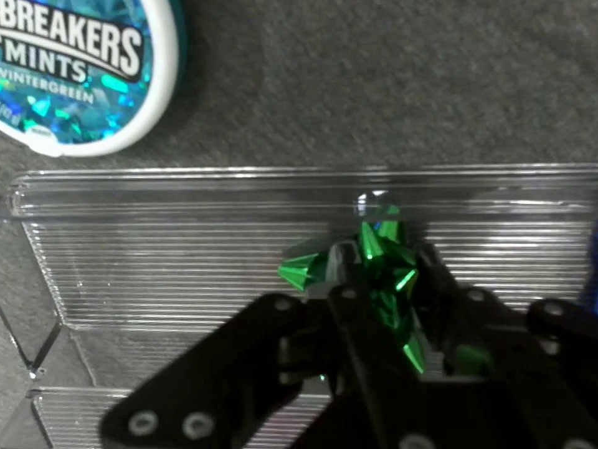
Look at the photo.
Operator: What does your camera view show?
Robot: A black gripper reaches over a clear ribbed plastic tray around a shiny green bow, with a round Breakers wintergreen mints container lying on the grey surface nearby.
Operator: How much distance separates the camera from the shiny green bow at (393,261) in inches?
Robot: 6.3
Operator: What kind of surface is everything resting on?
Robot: Everything rests on a dark grey, textured surface that looks like fabric or carpet.
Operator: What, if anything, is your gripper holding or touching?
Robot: My gripper's fingers are around a shiny green bow and appear to be touching it.
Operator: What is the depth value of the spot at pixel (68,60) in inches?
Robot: 5.3
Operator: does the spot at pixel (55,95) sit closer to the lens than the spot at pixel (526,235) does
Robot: yes
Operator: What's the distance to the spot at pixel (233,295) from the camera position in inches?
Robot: 7.9
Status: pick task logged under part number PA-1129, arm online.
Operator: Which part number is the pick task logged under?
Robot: PA-1129
